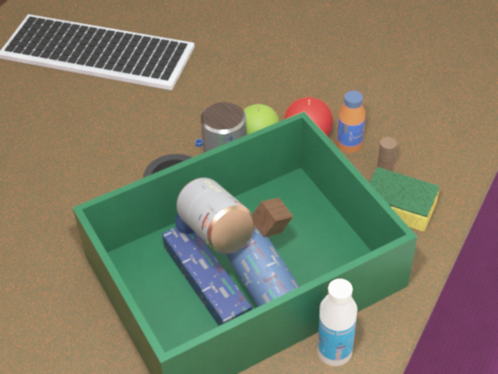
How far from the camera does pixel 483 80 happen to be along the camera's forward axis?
161.7cm

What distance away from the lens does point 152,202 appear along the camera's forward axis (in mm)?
1341

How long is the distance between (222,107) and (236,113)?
0.091ft

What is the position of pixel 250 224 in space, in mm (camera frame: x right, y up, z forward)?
(3, -52, 1212)

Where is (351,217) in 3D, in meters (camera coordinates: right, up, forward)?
(0.161, -0.048, 1.371)

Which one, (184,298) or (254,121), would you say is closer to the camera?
(184,298)

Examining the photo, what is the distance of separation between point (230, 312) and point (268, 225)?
136 mm

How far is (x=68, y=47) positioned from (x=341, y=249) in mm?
698

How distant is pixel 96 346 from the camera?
125.4 centimetres

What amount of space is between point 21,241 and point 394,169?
2.053 feet

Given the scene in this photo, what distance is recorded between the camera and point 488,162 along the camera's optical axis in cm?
147.7

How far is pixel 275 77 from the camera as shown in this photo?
64.47 inches

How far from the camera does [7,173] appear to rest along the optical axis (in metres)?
1.488

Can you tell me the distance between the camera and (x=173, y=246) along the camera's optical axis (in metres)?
1.321

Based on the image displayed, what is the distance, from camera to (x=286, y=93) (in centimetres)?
160.7

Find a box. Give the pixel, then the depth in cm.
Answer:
(205,276), 128.3 cm

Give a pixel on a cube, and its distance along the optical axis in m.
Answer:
(271, 217), 1.242 m

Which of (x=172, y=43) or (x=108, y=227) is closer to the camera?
(x=108, y=227)

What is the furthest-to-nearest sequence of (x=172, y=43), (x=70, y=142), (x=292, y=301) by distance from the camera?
1. (x=172, y=43)
2. (x=70, y=142)
3. (x=292, y=301)
